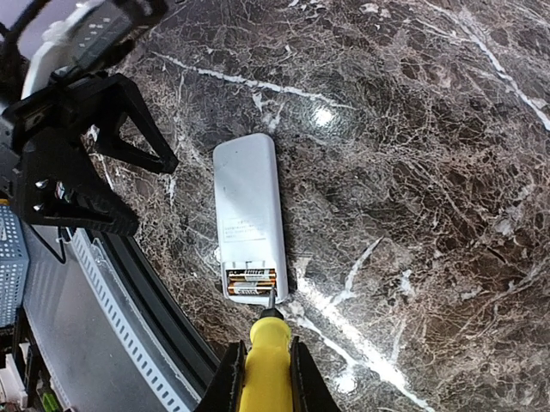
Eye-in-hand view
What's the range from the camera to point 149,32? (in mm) around 341mm
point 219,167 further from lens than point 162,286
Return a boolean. false
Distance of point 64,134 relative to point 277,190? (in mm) around 151mm
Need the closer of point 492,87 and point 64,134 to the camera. point 64,134
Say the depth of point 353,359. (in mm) around 194mm
